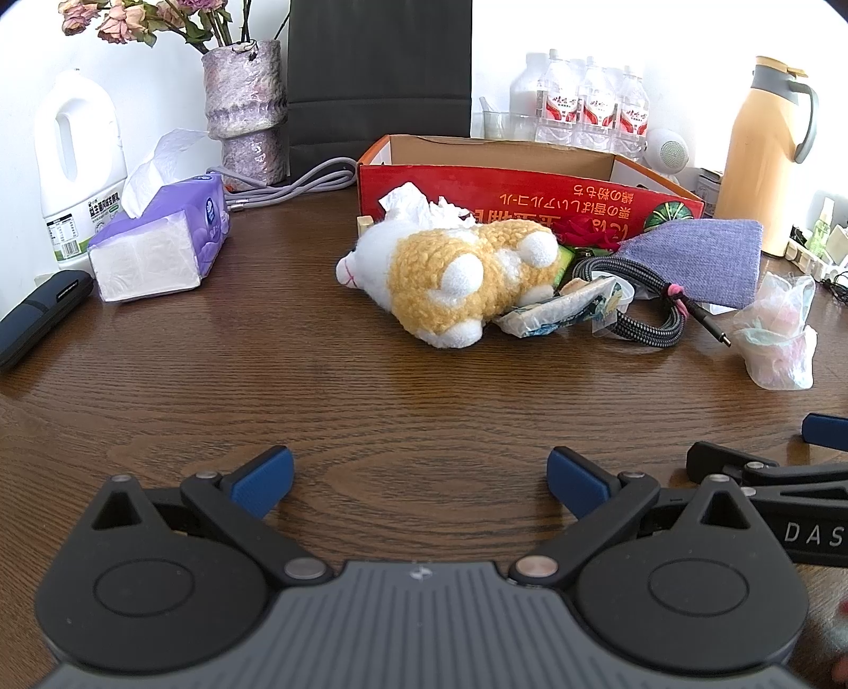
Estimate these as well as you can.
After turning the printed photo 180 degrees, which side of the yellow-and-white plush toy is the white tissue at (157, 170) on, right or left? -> Right.
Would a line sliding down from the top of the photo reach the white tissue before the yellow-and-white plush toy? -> Yes.
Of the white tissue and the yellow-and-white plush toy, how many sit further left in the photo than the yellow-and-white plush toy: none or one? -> One.
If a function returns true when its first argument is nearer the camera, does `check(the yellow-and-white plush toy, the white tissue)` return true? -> Yes.
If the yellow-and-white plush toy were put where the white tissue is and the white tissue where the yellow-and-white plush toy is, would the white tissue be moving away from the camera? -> No.
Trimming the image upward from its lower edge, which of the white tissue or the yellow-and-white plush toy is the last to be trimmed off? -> The white tissue.
